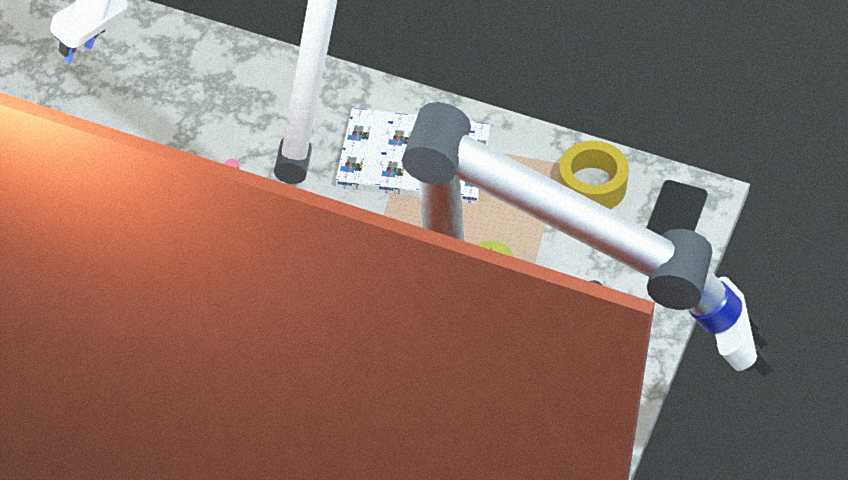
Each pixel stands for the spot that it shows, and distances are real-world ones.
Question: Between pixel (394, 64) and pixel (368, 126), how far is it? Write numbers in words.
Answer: one hundred five centimetres

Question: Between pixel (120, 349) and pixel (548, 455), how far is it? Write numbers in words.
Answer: seventy-one centimetres

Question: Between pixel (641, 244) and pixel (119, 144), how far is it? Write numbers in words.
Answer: seventy-one centimetres

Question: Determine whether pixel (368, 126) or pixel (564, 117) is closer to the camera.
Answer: pixel (368, 126)

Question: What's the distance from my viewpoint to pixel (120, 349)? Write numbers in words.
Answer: three hundred thirty-five centimetres

